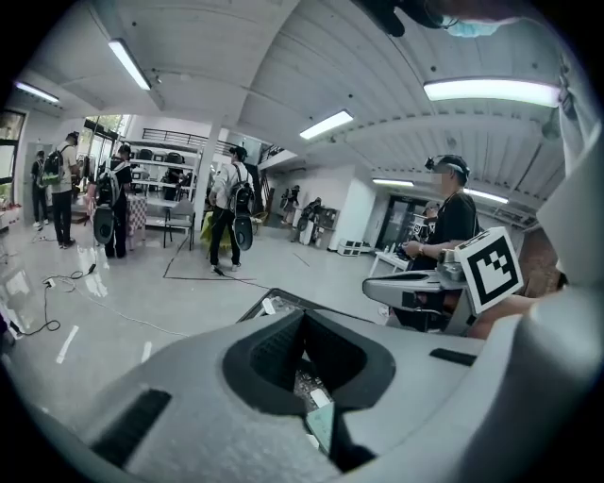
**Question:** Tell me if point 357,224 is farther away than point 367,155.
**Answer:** yes

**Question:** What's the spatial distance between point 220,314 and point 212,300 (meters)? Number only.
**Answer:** 0.22

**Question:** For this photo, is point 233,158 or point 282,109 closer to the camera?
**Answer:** point 233,158

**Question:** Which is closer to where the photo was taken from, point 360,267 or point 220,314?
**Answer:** point 220,314

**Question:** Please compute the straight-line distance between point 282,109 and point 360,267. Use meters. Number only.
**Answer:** 4.01

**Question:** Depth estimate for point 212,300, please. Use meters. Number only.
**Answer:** 1.29

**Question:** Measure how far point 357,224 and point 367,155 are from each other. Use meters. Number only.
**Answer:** 2.13

